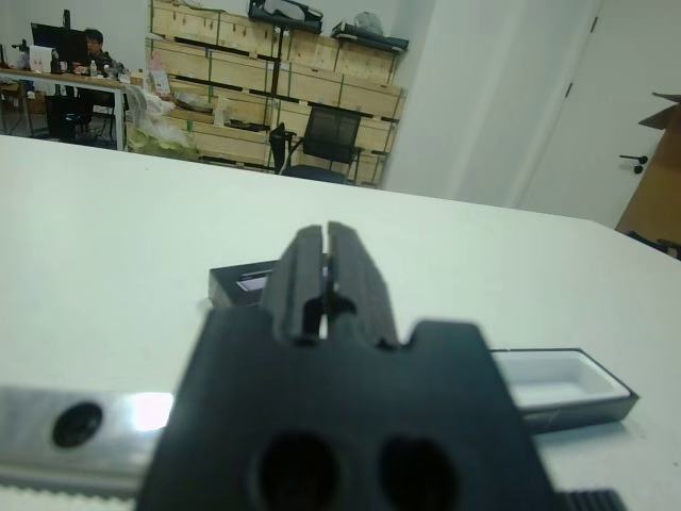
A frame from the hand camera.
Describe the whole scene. A dark gripper points out over a large white table, with a dark box on the far side of its fingers and an open, white-lined box to the right. Behind the table are a black chair, stacked wooden crates and a white door. A person sits at a desk with a monitor in the far left background.
Where along the depth axis is pixel [222, 254], counting from the camera? A rough figure will do. 309mm
Judge whether the person at [94, 44] lies more than 1000mm away from the camera. Return a boolean. True
Now determine: the point at [250, 281] or pixel [233, 210], which is farther from the camera? Pixel [233, 210]
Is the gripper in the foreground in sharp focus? No, it looks blurry.
From where the camera is, is pixel [17, 305] the more distant one compared to pixel [329, 67]? Return a boolean. False
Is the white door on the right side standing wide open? No, it looks closed.
